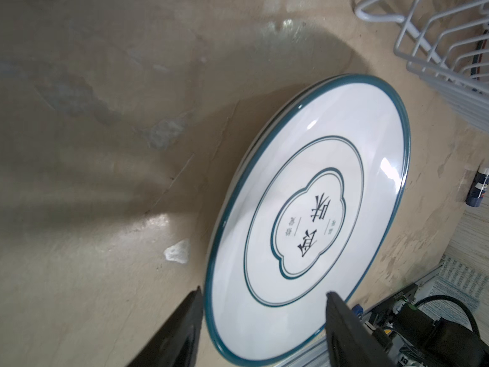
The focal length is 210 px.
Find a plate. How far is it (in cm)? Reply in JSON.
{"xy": [316, 187], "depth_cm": 16.1}
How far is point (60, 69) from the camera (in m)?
0.08
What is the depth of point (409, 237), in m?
0.38
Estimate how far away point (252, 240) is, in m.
0.13
